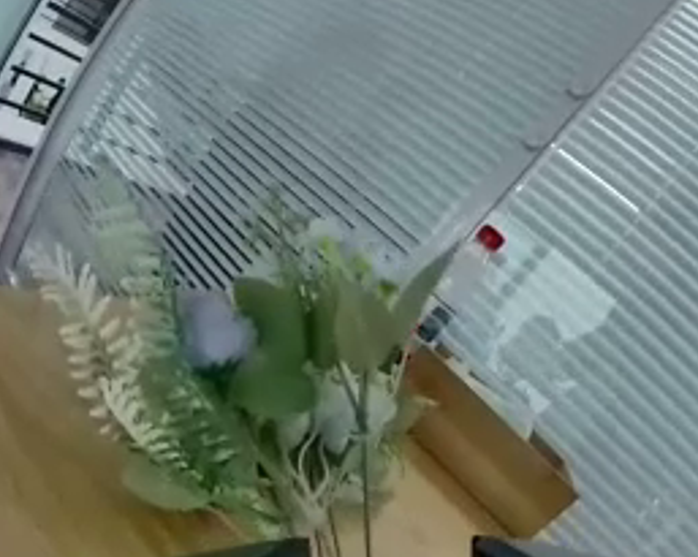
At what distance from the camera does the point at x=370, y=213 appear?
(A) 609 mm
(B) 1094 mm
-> (A)
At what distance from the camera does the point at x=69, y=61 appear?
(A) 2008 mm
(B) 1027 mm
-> (A)
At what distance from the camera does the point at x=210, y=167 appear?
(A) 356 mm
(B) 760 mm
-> (B)
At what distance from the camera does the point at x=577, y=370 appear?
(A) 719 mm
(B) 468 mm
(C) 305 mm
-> (B)
